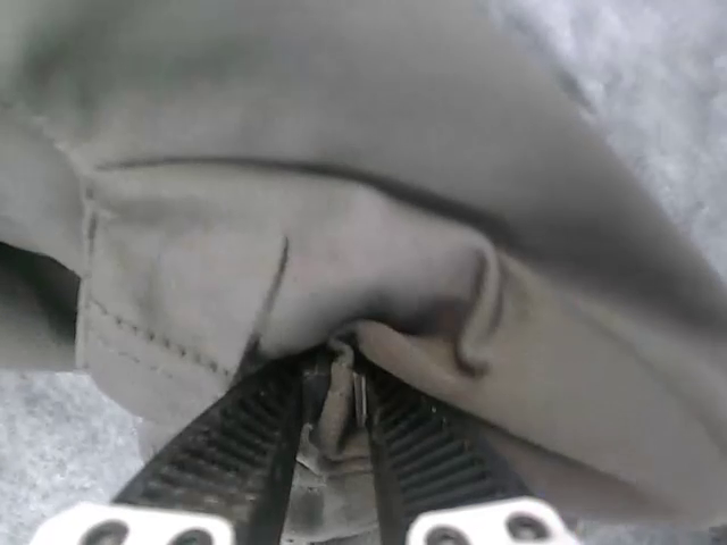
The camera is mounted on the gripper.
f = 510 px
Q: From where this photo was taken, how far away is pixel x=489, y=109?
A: Its depth is about 10.3 cm.
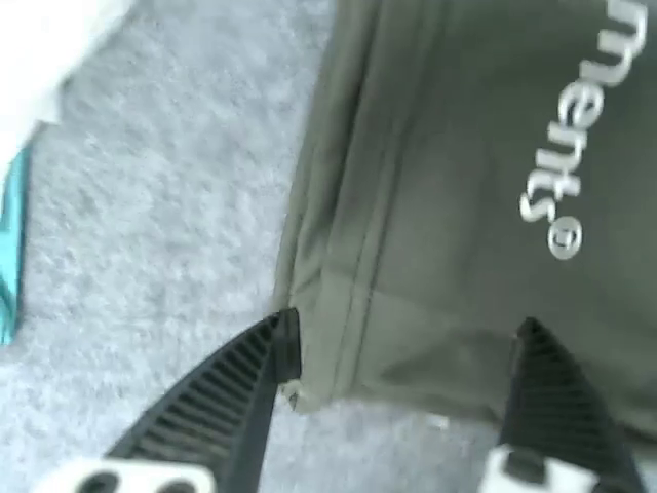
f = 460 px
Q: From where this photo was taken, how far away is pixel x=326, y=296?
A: Its depth is about 16.6 cm.
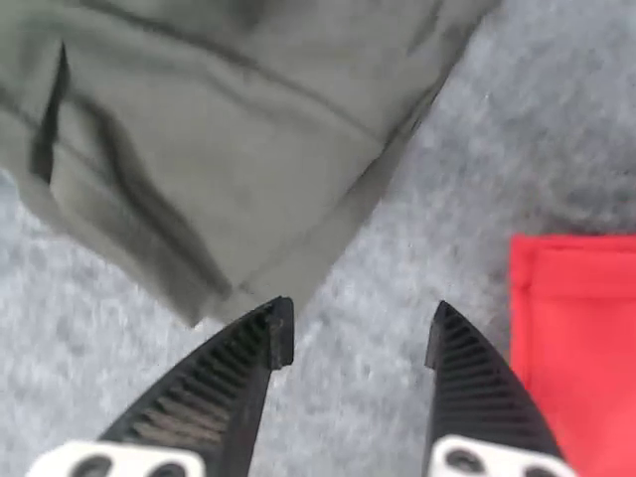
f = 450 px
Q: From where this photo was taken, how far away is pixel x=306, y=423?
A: Its depth is about 20.3 cm.
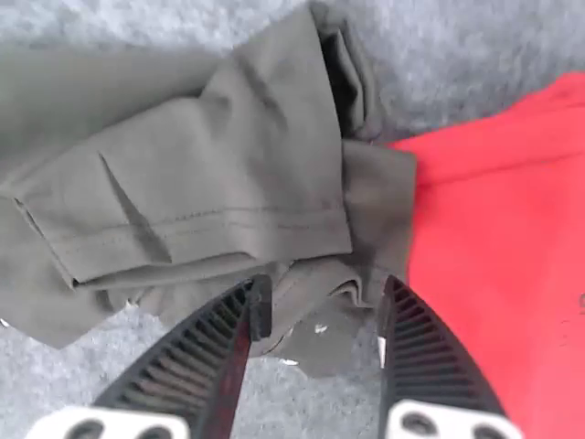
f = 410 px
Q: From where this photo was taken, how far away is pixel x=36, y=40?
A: Its depth is about 16.6 cm.
